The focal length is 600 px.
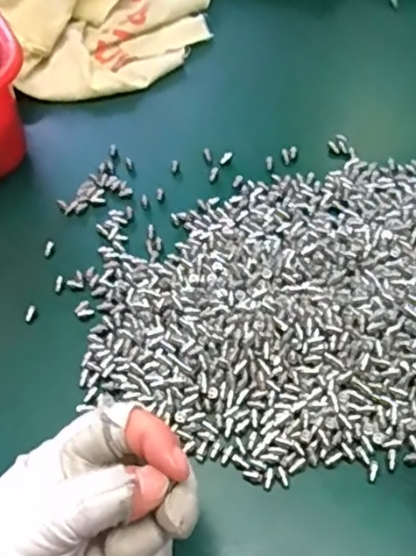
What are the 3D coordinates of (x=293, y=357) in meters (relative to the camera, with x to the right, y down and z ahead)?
(0.047, 0.043, 0.322)

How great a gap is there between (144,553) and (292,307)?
16.1 cm

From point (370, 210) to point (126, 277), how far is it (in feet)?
0.519

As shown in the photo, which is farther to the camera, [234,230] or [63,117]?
[63,117]

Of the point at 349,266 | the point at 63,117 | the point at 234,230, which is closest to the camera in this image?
the point at 349,266

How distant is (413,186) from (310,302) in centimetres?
12.2

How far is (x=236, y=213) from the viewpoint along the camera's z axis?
0.404 metres

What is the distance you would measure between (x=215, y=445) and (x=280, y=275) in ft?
0.359

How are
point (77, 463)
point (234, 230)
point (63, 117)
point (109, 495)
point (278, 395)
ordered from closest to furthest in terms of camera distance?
point (109, 495)
point (77, 463)
point (278, 395)
point (234, 230)
point (63, 117)

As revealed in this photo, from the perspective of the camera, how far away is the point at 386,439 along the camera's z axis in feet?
0.940

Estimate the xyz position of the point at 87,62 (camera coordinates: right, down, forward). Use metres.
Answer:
(-0.092, -0.161, 0.515)

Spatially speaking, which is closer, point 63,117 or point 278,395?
point 278,395

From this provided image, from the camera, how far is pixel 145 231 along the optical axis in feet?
1.325

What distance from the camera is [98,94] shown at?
1.652 feet

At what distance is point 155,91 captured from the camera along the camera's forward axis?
20.01 inches

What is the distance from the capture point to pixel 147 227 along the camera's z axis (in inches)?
16.00

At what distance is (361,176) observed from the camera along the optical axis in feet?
1.355

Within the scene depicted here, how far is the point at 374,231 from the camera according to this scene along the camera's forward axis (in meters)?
0.373

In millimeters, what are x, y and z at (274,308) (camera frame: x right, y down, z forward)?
(37, 18, 336)

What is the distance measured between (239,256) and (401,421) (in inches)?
5.44

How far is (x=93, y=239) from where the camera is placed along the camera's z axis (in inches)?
15.92

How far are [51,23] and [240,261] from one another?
0.284m
